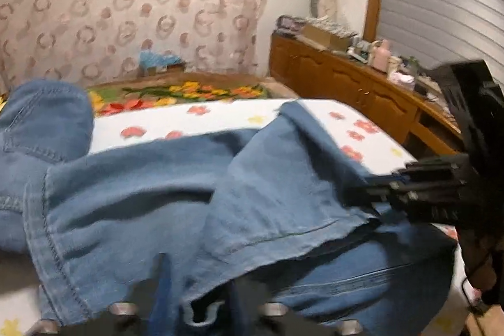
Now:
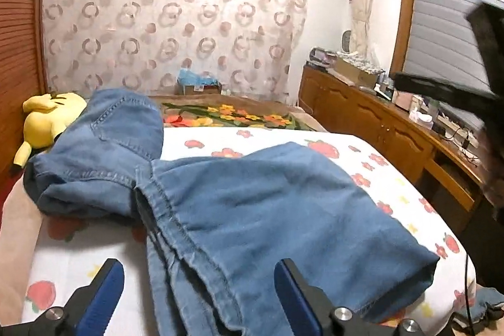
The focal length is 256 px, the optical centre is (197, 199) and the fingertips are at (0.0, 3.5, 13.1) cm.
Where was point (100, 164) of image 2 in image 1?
out of view
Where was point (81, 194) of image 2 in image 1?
out of view
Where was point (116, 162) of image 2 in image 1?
[13, 179]
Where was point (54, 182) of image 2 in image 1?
out of view
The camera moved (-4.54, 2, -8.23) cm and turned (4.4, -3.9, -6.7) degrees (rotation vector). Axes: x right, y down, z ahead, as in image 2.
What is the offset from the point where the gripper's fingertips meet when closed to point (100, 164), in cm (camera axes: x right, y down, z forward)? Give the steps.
Match in image 1: out of view, so can't triangulate
Estimated depth ~ 23.7 cm
Right of the camera ~ -9.6 cm
Down from the camera ~ -3.5 cm
Offset = (right, down, depth) - fingertips = (-9.6, -3.5, 23.7) - (0.0, 3.5, 13.1) = (-9.6, -7.0, 10.6) cm
Between the fingers? no
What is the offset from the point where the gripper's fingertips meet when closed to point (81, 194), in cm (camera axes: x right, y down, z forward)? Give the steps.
Match in image 1: out of view, so can't triangulate
Estimated depth ~ 21.0 cm
Right of the camera ~ -10.3 cm
Down from the camera ~ -0.5 cm
Offset = (right, down, depth) - fingertips = (-10.3, -0.5, 21.0) - (0.0, 3.5, 13.1) = (-10.3, -4.0, 7.9) cm
Between the fingers? no
